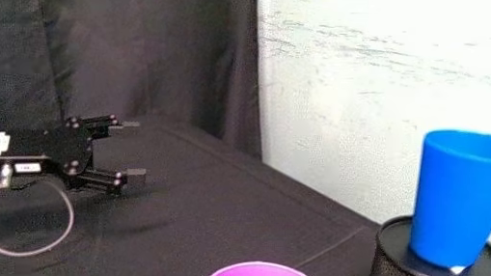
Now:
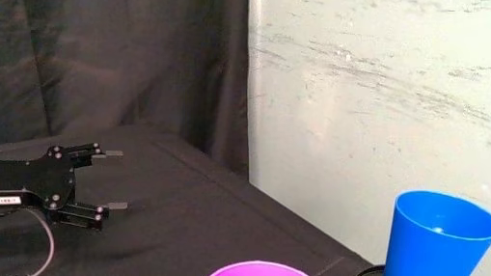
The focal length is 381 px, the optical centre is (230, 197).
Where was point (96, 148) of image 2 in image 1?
[113, 119]
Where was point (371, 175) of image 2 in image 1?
[387, 155]
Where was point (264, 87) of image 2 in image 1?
[275, 75]
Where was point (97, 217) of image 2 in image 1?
[116, 182]
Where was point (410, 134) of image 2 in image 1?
[426, 110]
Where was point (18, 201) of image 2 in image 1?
[38, 168]
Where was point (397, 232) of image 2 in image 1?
[428, 165]
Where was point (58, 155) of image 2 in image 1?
[76, 125]
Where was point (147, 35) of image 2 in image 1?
[157, 25]
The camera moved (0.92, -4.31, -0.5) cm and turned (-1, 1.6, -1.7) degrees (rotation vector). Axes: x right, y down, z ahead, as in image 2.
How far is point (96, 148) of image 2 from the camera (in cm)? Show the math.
Match in image 1: (113, 119)
Lens distortion: small
Without the rotation = (113, 119) rotated by (1, -1.6, 1.7) degrees = (103, 108)
Shift in y = 108 - 148 = -40 px
Pixels from centre = 108 - 197 = -89 px
Depth = (focal length * move down - pixels from centre * move ahead) / shift = (381 * (-4.31) - (-89) * (-0.5)) / (-40) = (-1642.11 - 44.5) / (-40) = -1686.61 / (-40) = 42.2 cm
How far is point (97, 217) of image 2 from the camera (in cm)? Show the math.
Match in image 1: (116, 182)
Lens distortion: small
Without the rotation = (116, 182) rotated by (1, -1.6, 1.7) degrees = (105, 172)
Shift in y = 172 - 217 = -45 px
Pixels from centre = 172 - 197 = -25 px
Depth = (focal length * move down - pixels from centre * move ahead) / shift = (381 * (-4.31) - (-25) * (-0.5)) / (-45) = (-1642.11 - 12.5) / (-45) = -1654.61 / (-45) = 36.8 cm
